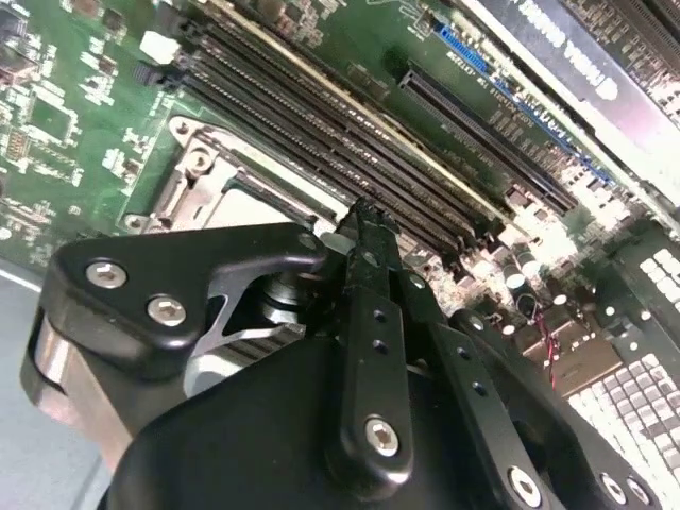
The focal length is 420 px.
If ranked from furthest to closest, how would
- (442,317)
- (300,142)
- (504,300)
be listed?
(504,300)
(300,142)
(442,317)

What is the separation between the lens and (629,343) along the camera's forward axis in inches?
7.41

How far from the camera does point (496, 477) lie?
0.204ft

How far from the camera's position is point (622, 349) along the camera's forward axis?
19.0 cm

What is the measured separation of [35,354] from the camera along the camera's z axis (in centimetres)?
7.5

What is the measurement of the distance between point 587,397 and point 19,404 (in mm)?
252

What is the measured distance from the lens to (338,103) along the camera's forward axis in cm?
15.8

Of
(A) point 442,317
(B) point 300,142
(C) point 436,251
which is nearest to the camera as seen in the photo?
(A) point 442,317

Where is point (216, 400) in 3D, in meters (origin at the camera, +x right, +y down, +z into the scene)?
(-0.019, 0.022, 0.064)

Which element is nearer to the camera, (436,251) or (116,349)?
(116,349)

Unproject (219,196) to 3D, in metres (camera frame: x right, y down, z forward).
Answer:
(-0.050, -0.024, 0.178)

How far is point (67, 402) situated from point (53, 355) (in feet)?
0.034

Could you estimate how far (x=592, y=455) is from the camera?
8.1 centimetres

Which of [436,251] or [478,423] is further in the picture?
[436,251]

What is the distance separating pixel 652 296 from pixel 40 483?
0.846ft

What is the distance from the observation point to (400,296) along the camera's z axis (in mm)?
114

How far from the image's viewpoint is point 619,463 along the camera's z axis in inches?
3.27

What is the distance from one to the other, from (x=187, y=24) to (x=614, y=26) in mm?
142

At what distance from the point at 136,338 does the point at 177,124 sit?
125 mm

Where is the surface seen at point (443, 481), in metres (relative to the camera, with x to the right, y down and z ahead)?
(0.017, 0.037, 0.067)

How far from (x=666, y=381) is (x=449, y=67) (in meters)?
0.153

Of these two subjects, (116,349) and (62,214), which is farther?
(62,214)

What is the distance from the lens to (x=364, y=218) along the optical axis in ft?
0.481
